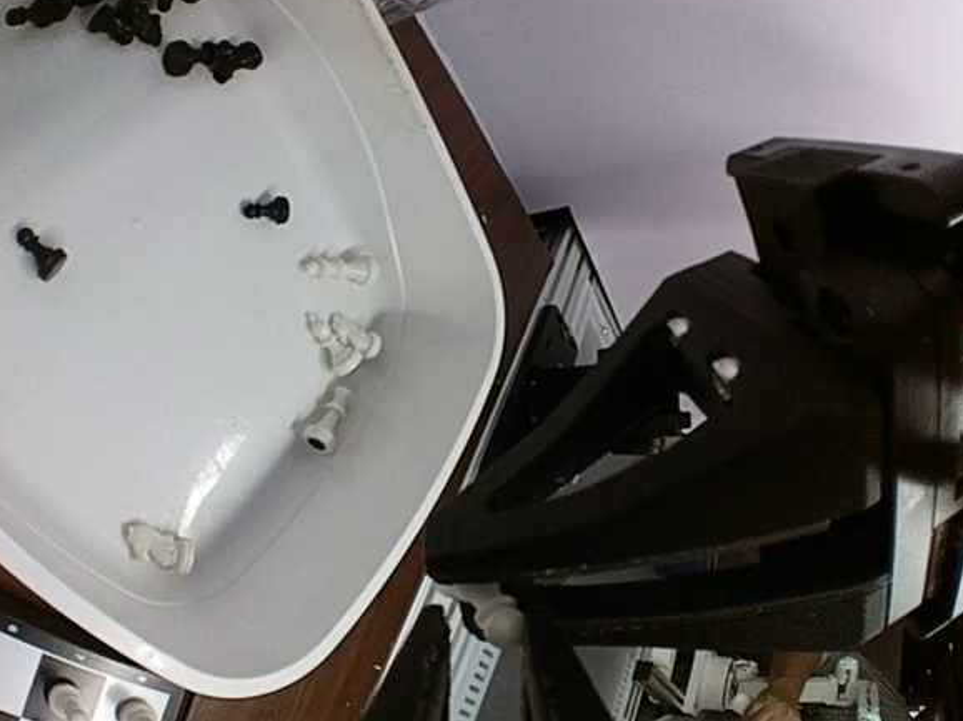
The move that takes the tool tip to the black pawn @ (x=50, y=260), in its own frame, is 17.8 cm to the left, 4.1 cm up and 11.4 cm forward.
To bring the tool in line with the white tray @ (x=142, y=385), nudge it left.
In this image, the depth of the white tray @ (x=142, y=385) is roughly 22.3 cm.
